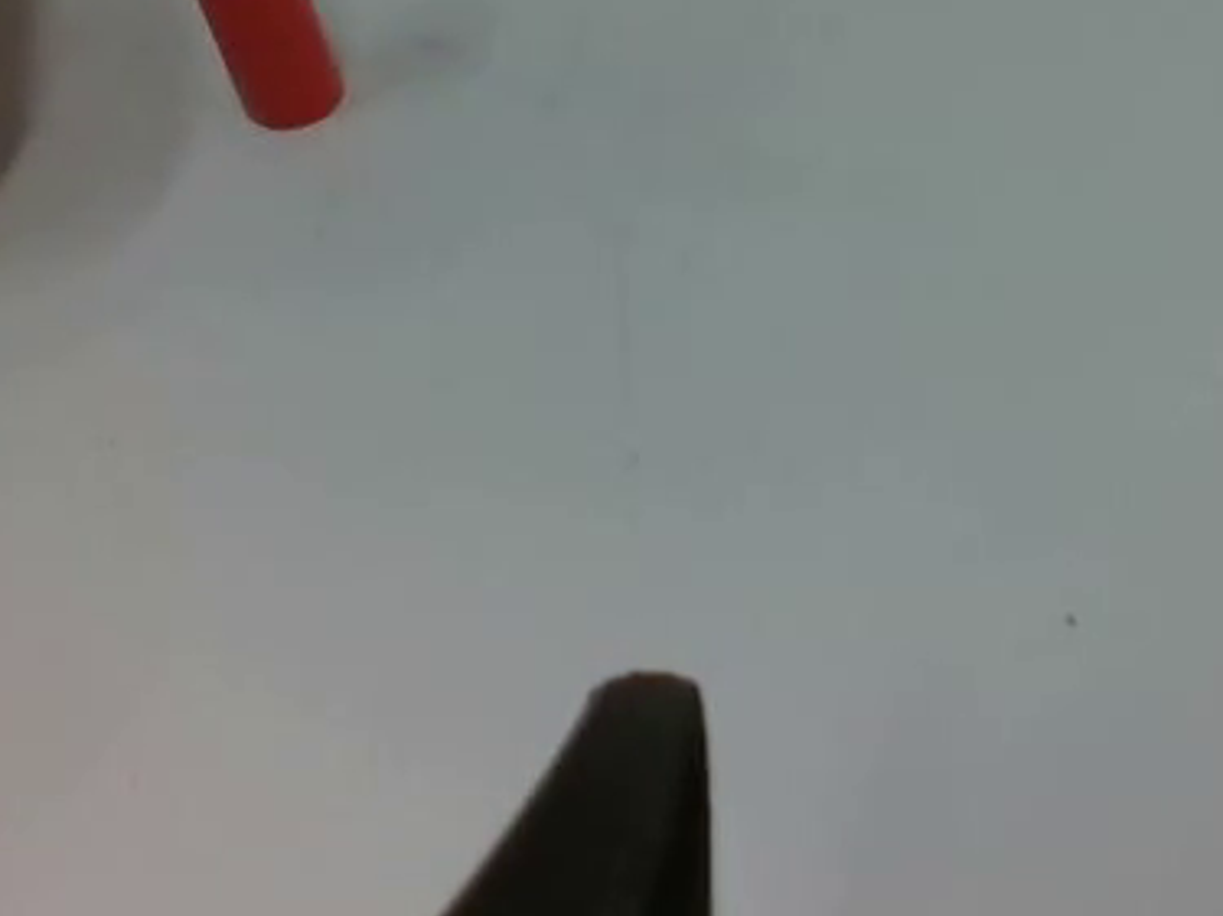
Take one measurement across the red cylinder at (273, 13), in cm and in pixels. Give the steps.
Physical size ~ 2.8 cm
Endpoints: (212, 36), (310, 0)
Size in the image = sqrt((310 - 212)**2 + (36 - 0)**2) = 104 px
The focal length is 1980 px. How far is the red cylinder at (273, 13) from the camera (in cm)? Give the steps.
Distance from the camera = focal length * physical size / size in the image = 1980 * 2.8 / 104 = 53.3 cm
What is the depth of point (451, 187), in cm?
54.9
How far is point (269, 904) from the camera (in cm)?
41.7
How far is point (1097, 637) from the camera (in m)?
0.441
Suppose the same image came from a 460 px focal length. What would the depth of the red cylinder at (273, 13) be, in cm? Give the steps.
Distance from the camera = focal length * physical size / size in the image = 460 * 2.8 / 104 = 12.4 cm
